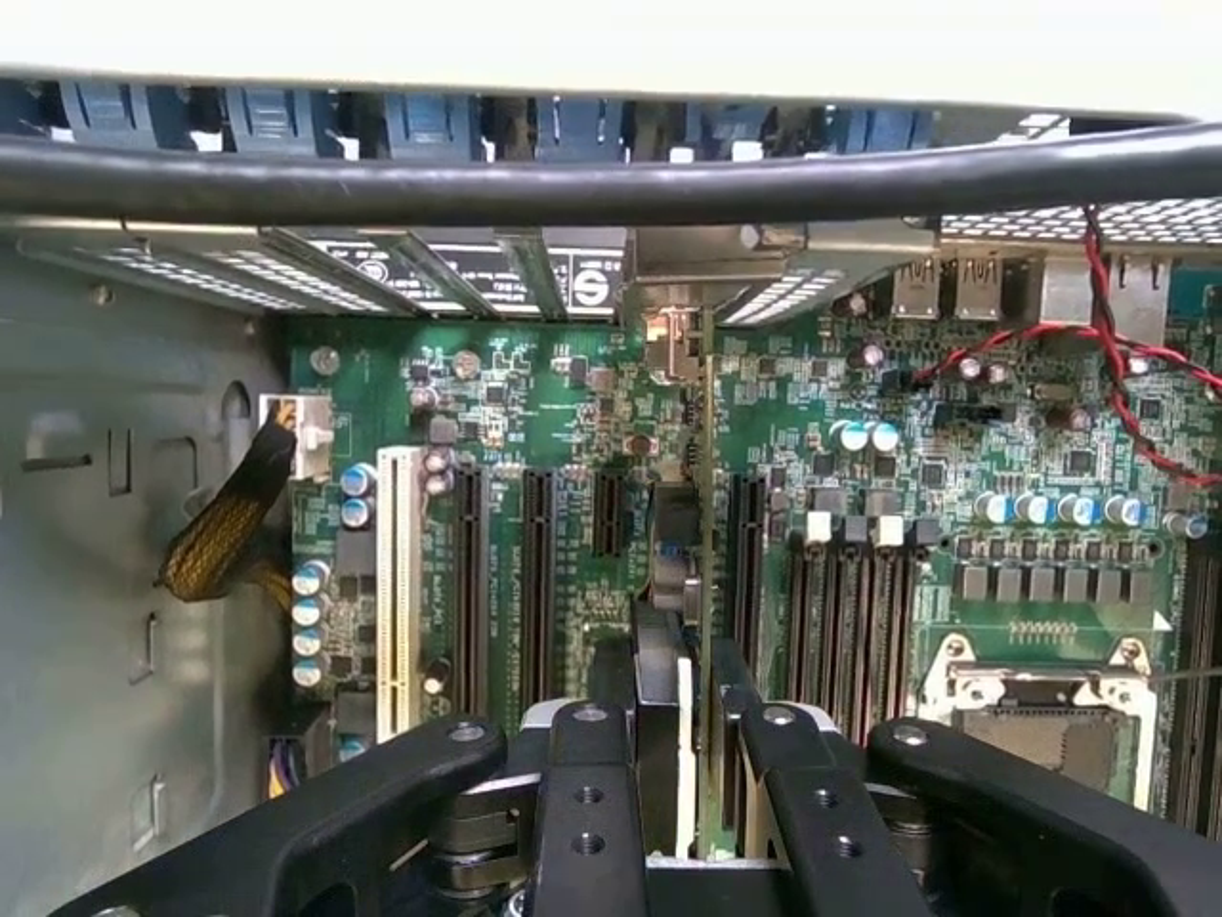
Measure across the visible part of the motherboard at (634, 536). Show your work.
Actual size ≈ 27.5 cm
Opposite edges: (292, 514), (1185, 572)
Apparent size = √((1185 - 292)² + (572 - 514)²) = 895 px
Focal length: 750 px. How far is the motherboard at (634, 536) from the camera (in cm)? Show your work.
Depth = focal length · actual size / apparent size = 750 · 27.5 / 895 = 23.0 cm
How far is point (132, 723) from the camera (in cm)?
16.4
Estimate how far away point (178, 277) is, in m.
0.145
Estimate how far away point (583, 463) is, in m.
0.226
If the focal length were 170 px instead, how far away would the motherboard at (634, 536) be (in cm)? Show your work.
Depth = focal length · actual size / apparent size = 170 · 27.5 / 895 = 5.2 cm
